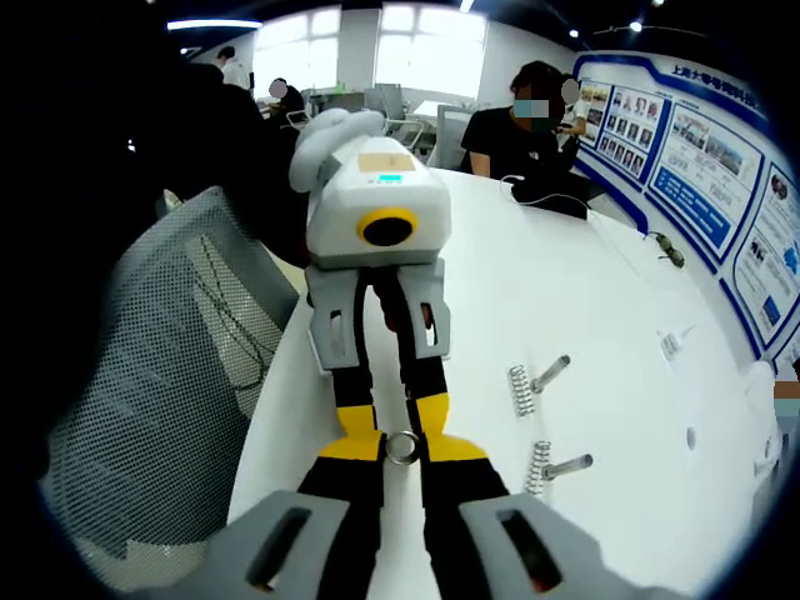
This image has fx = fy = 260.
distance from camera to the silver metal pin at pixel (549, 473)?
175 millimeters

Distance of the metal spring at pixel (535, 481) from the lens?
177 millimeters

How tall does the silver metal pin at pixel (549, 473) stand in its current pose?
58 millimeters

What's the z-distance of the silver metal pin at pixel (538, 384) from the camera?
232 millimeters

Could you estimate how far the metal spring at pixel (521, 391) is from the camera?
235 millimeters

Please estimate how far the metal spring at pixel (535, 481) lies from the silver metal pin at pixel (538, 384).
98 millimeters

